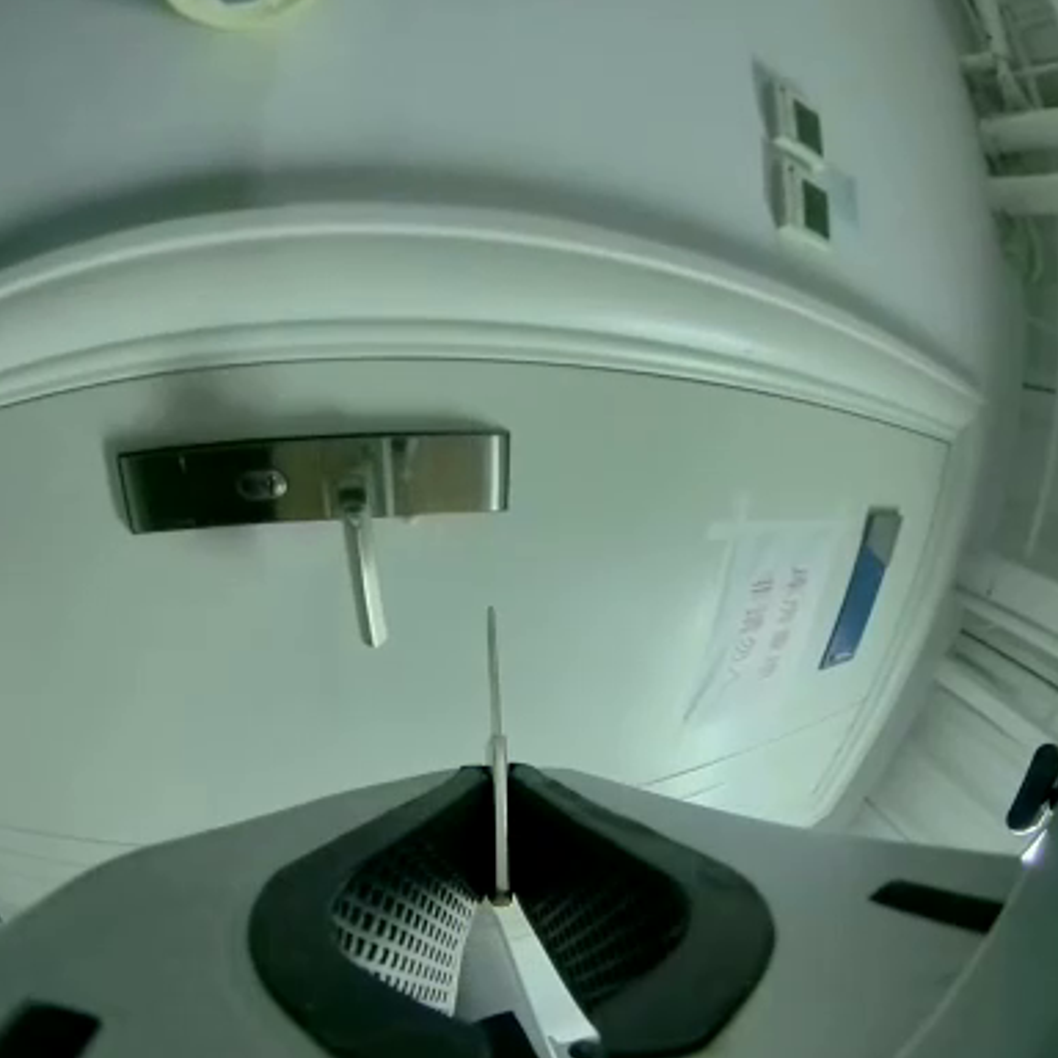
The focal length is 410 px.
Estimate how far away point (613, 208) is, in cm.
28.2
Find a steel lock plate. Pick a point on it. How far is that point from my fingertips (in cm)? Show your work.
Where the fingertips would meet: pixel (510, 751), depth ≈ 11.0 cm
Steel lock plate: pixel (315, 483), depth ≈ 31.3 cm
Ahead = object depth - fingertip depth = 31.3 - 11.0 = 20.3 cm
Right of the fingertips ≈ -14.0 cm
Down from the fingertips ≈ -11.4 cm
Distance = sqrt(ahead^2 + right^2 + down^2) = sqrt(20.3^2 + (-14.0)^2 + (-11.4)^2) = 27.2 cm
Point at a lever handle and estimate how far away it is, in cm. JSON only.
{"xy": [367, 582], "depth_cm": 29.7}
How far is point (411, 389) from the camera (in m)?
0.314
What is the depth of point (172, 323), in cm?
24.3
